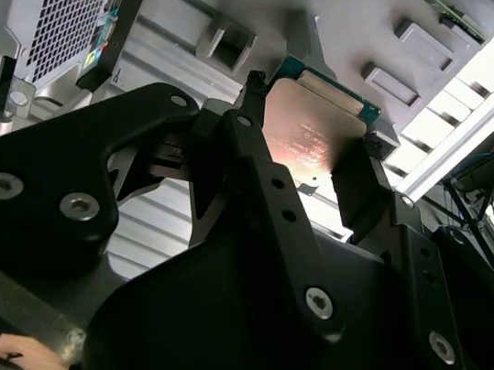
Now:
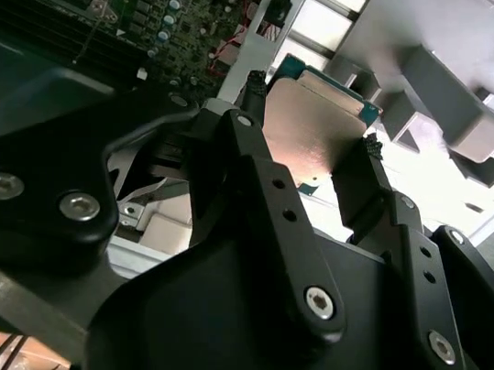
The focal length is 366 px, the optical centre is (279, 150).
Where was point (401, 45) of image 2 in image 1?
[285, 7]
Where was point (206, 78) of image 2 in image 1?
hidden
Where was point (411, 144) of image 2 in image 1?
hidden
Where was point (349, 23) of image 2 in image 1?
out of view
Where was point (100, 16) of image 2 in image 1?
out of view
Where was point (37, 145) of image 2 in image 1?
on the gripper
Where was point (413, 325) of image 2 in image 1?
on the gripper
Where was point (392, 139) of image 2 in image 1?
hidden
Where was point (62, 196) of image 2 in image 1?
on the gripper
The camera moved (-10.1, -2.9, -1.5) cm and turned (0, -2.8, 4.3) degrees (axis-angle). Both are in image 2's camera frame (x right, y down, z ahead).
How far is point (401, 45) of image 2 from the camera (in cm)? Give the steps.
Match in image 1: (285, 7)
Lens distortion: small
Corrected for the turn = (285, 7) rotated by (0, 2.8, -4.3) degrees = (292, 6)
Parallax in x = 292 - 401 = -109 px
Pixels from centre = 292 - 279 = 13 px
Depth = (focal length * move right - pixels from centre * move ahead) / parallax = (366 * (-10.1) - 13 * (-1.5)) / (-109) = (-3696.6 - (-19.5)) / (-109) = -3677.1 / (-109) = 33.7 cm
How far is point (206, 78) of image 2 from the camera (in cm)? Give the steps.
Match in image 1: hidden, so can't triangulate
Estimated depth: about 33.4 cm
